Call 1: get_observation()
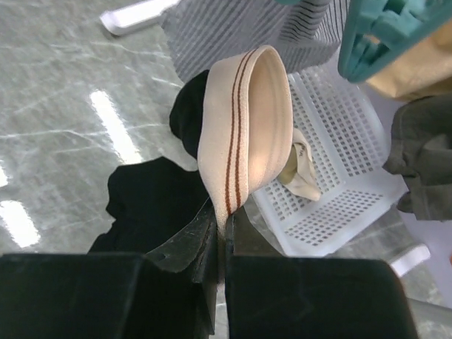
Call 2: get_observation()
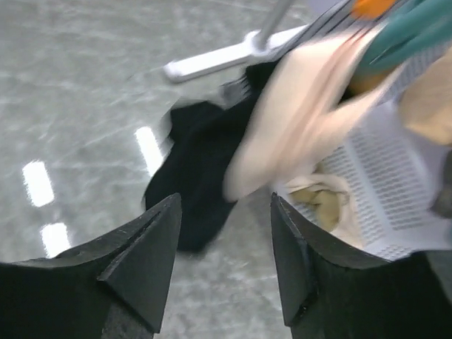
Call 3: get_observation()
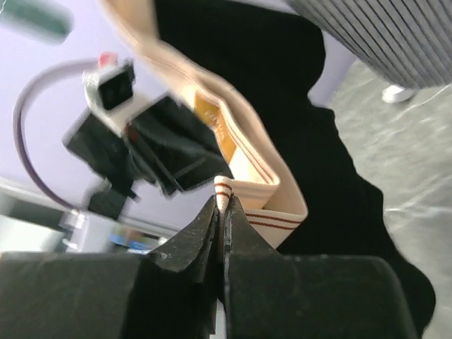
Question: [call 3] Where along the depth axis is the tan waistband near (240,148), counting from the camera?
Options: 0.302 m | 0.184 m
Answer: 0.184 m

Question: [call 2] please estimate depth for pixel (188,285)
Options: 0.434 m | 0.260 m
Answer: 0.434 m

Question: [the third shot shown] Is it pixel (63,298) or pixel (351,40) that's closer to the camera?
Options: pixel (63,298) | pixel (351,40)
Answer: pixel (63,298)

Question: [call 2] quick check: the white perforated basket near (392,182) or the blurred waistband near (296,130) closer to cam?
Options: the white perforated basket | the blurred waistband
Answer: the blurred waistband

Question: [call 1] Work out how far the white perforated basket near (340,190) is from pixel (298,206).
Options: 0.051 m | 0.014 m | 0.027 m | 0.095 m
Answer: 0.095 m

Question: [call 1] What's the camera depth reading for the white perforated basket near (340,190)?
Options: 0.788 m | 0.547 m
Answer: 0.547 m

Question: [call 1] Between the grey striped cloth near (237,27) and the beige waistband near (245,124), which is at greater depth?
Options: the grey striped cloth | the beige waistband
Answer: the grey striped cloth

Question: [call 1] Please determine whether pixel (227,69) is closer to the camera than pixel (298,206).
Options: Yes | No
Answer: Yes

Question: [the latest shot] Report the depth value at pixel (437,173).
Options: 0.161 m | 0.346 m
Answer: 0.346 m

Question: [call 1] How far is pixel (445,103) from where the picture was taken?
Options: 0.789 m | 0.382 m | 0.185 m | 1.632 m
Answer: 0.382 m

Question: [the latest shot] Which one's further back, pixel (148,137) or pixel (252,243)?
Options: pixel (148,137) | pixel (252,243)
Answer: pixel (148,137)

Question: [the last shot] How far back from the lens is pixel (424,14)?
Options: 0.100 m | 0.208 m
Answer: 0.208 m

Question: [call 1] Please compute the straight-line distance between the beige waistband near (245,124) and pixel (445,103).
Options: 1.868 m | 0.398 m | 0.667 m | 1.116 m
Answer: 0.398 m

